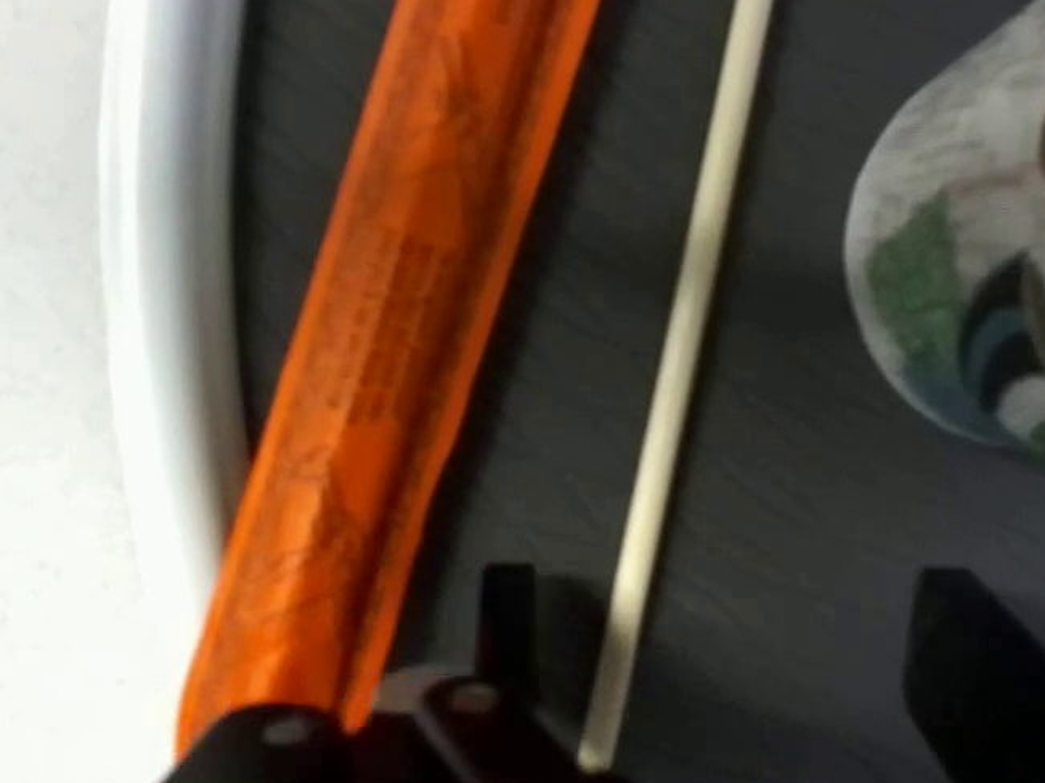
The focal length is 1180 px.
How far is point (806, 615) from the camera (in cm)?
18.2
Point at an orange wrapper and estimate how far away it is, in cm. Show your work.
Pixel: (496, 0)
Edges: (302, 313), (477, 367)
Apparent size = sqrt((477 - 302)^2 + (367 - 313)^2) = 183 px
True size: about 2.5 cm
Depth = focal length * true size / apparent size = 1180 * 2.5 / 183 = 16.1 cm
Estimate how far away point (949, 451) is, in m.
0.183
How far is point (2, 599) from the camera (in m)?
0.184
